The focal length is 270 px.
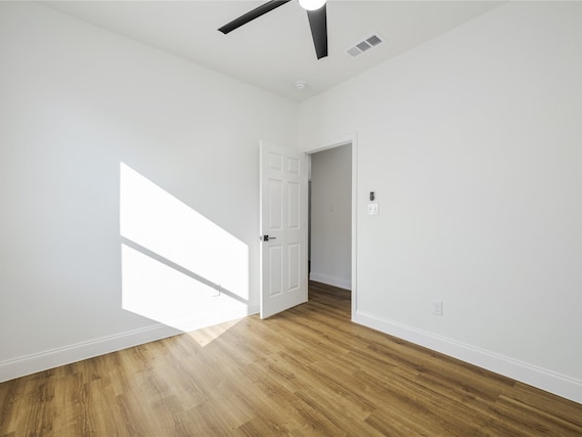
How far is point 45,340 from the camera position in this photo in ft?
6.68

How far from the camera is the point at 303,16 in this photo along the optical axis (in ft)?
7.21

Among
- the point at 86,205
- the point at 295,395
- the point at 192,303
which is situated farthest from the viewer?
the point at 192,303

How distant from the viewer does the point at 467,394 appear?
74.3 inches

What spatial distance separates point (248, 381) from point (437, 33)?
332cm

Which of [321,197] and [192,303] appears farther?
[321,197]

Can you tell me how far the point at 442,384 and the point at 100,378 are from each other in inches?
99.4

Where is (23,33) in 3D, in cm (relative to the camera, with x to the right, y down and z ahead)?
(-204, -141, 195)

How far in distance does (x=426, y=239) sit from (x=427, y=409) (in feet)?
4.58

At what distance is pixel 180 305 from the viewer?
8.99 ft

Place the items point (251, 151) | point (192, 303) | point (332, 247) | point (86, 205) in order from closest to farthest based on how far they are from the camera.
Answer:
1. point (86, 205)
2. point (192, 303)
3. point (251, 151)
4. point (332, 247)

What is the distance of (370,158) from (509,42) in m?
1.37

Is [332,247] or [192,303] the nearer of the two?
[192,303]

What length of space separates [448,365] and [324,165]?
3.51 meters

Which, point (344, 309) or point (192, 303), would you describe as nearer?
point (192, 303)

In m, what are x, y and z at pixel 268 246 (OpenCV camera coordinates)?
(-0.28, 0.33, 3.22)

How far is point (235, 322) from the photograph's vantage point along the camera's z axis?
3.04 meters

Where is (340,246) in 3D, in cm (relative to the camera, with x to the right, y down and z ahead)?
(84, 48, 471)

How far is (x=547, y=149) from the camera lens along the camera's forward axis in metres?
1.98

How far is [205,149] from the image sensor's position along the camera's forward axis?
293 cm

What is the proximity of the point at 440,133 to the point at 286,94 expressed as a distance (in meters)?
2.02

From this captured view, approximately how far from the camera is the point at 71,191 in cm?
214

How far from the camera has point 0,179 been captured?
187 cm
